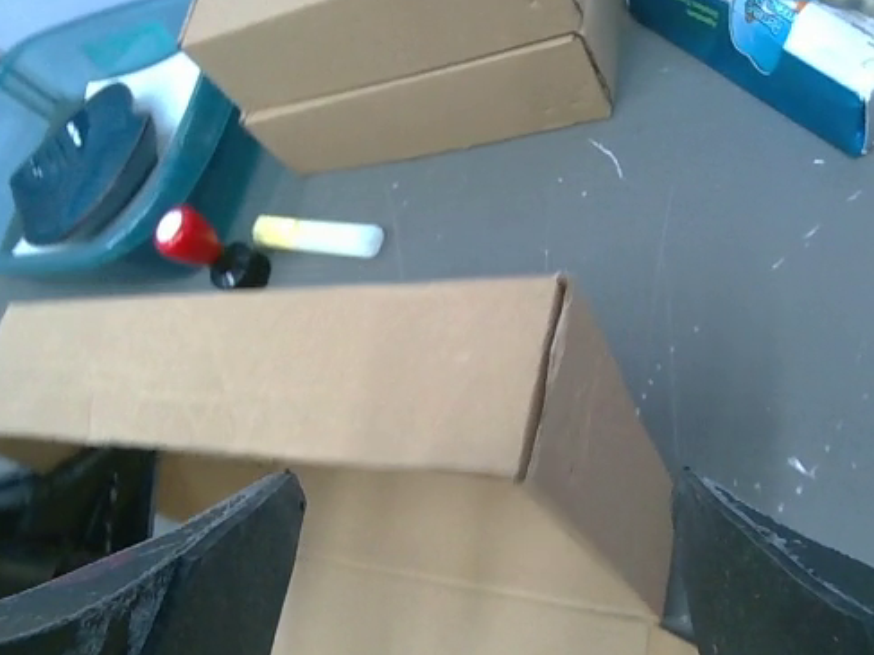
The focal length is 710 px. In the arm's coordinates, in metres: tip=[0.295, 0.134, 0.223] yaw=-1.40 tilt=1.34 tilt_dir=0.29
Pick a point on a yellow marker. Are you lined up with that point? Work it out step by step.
Yellow marker: at (275, 232)
Going straight down, the gripper lands at: (694, 610)
Error right in the picture ≈ -0.268 m
Error up in the picture ≈ 0.279 m
Picture right, in the arm's axes = (cos(yaw), sin(yaw)) = (cos(-1.40), sin(-1.40)) = (0.170, -0.985)
Picture up, in the arm's axes = (-sin(yaw), cos(yaw)) = (0.985, 0.170)
Move = error right · picture right + error up · picture up = -0.268 · (0.170, -0.985) + 0.279 · (0.985, 0.170) = (0.229, 0.311) m
New position = tip + move = (0.295, 0.134) + (0.229, 0.311) = (0.524, 0.445) m
Distance to move = √(0.229² + 0.311²) = 0.386 m
Lined up (within 0.02 m)? 0.386 ≥ 0.02, so no
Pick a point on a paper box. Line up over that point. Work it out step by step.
Paper box: at (282, 27)
Going straight down, the gripper lands at: (694, 610)
Error right in the picture ≈ -0.179 m
Error up in the picture ≈ 0.330 m
Picture right, in the arm's axes = (cos(yaw), sin(yaw)) = (cos(-1.40), sin(-1.40)) = (0.170, -0.985)
Picture up, in the arm's axes = (-sin(yaw), cos(yaw)) = (0.985, 0.170)
Move = error right · picture right + error up · picture up = -0.179 · (0.170, -0.985) + 0.330 · (0.985, 0.170) = (0.295, 0.232) m
New position = tip + move = (0.295, 0.134) + (0.295, 0.232) = (0.590, 0.366) m
Distance to move = √(0.295² + 0.232²) = 0.375 m
Lined up to begin with (within 0.02 m)? 0.375 ≥ 0.02, so no
